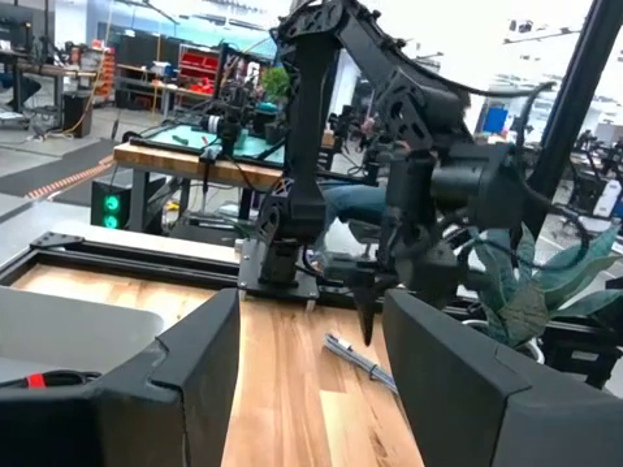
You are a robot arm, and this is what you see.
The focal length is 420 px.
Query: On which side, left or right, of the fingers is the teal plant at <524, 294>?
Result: right
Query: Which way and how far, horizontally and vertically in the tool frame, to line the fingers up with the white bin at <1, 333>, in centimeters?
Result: left by 28.6 cm / down by 17.2 cm
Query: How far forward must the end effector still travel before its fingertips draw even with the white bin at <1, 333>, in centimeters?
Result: 25.2 cm
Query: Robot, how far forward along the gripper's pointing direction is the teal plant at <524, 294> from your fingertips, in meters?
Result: 0.303 m
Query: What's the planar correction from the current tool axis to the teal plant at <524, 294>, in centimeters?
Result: right by 24.6 cm / down by 15.4 cm
